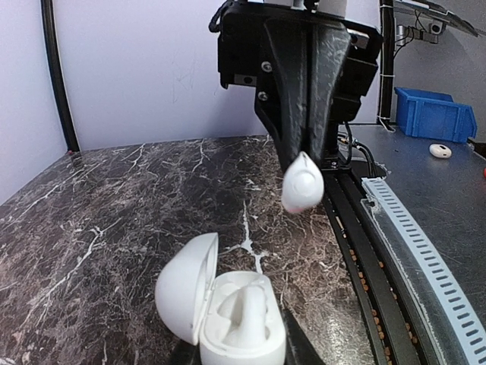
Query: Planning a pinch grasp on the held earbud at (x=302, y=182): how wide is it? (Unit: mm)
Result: 15 mm
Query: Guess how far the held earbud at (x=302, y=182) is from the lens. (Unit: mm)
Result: 92 mm
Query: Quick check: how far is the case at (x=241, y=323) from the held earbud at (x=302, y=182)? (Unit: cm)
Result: 5 cm
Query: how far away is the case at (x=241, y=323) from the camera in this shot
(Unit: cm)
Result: 6 cm
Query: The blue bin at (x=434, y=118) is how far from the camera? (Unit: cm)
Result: 54 cm
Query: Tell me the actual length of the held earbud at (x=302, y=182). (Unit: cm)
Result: 2 cm
